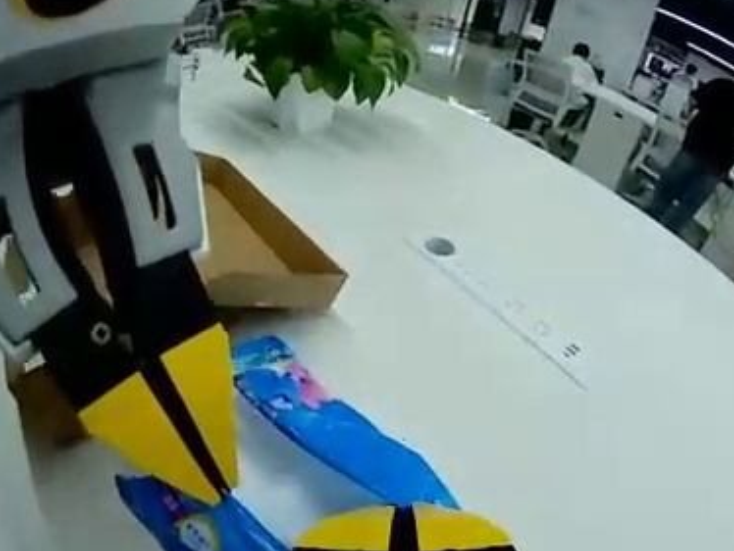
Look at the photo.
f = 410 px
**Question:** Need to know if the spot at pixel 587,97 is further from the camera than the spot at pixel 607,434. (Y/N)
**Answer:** Y

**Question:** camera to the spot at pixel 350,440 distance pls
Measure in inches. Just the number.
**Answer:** 5.2

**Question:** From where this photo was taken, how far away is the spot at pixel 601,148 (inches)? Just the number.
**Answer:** 101.4

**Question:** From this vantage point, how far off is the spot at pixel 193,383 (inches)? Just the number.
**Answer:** 4.0

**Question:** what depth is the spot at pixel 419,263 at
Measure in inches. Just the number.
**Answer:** 19.5

